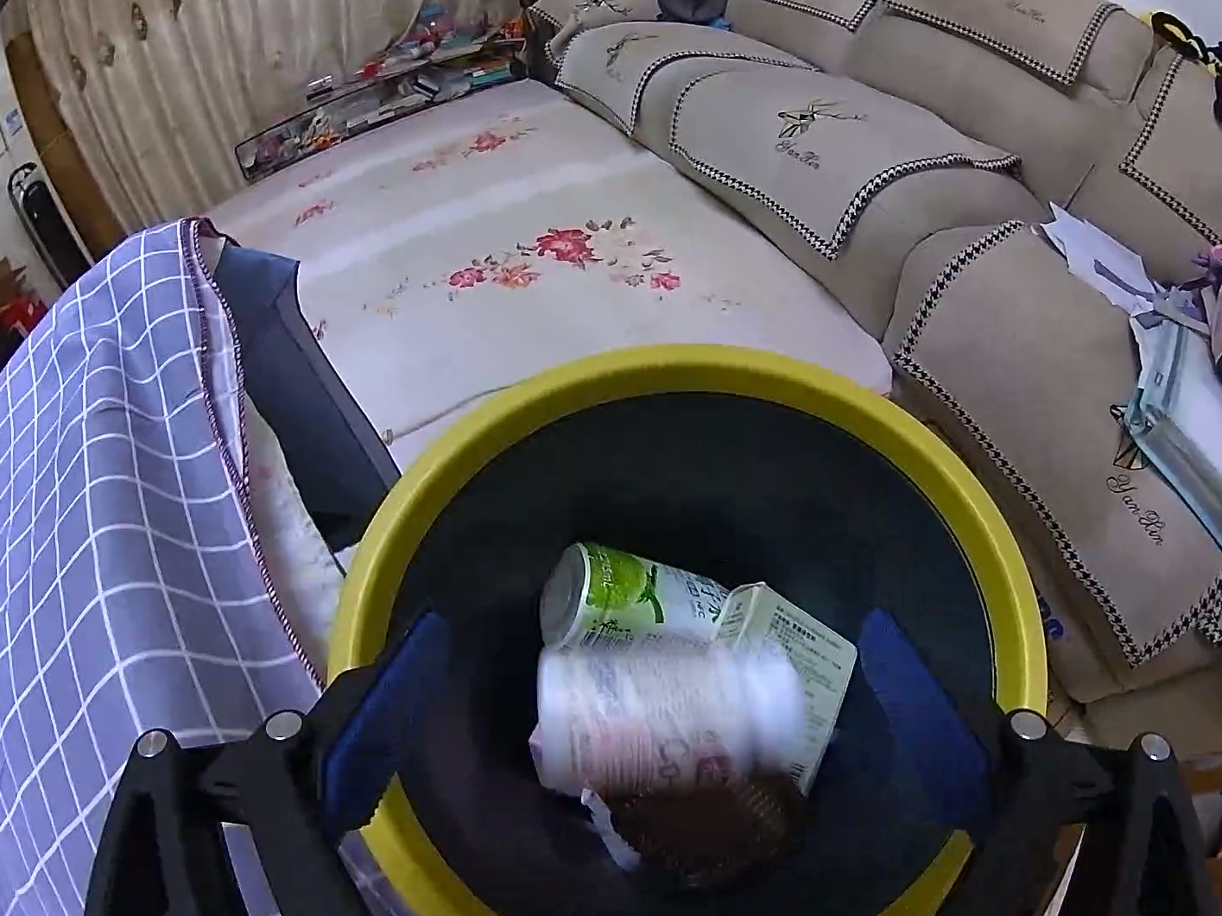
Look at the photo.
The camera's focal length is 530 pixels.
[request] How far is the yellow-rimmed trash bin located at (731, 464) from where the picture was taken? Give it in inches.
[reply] 9
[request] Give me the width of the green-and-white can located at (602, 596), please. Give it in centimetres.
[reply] 4
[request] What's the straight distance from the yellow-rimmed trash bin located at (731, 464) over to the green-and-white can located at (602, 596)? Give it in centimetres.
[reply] 8
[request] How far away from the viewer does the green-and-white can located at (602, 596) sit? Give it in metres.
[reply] 0.23
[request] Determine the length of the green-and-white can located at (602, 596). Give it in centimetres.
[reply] 9
